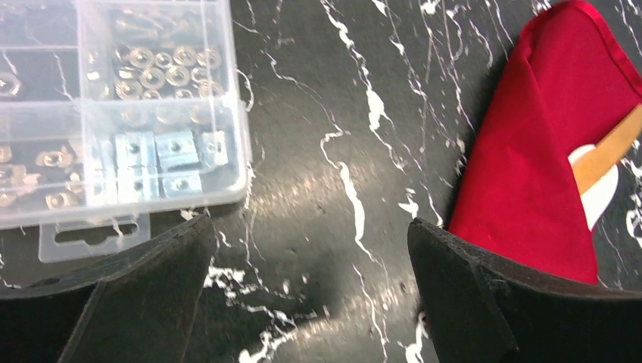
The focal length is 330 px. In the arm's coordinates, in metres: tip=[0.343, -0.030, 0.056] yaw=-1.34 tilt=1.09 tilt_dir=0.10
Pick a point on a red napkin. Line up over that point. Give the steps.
Red napkin: at (569, 90)
Where the gripper would land: (291, 229)
Error right in the picture: about 0.196 m
Error up in the picture: about 0.102 m
Picture right, in the arm's axes = (cos(yaw), sin(yaw)) = (cos(-1.34), sin(-1.34)) = (0.229, -0.973)
Picture up, in the arm's axes = (-sin(yaw), cos(yaw)) = (0.973, 0.229)
Move = error right * picture right + error up * picture up = 0.196 * (0.229, -0.973) + 0.102 * (0.973, 0.229) = (0.144, -0.167) m
Goal = tip + move = (0.343, -0.030) + (0.144, -0.167) = (0.487, -0.197) m
Distance to move = sqrt(0.144^2 + (-0.167)^2) = 0.221 m
Already lined up (within 0.02 m)? 0.221 >= 0.02, so no
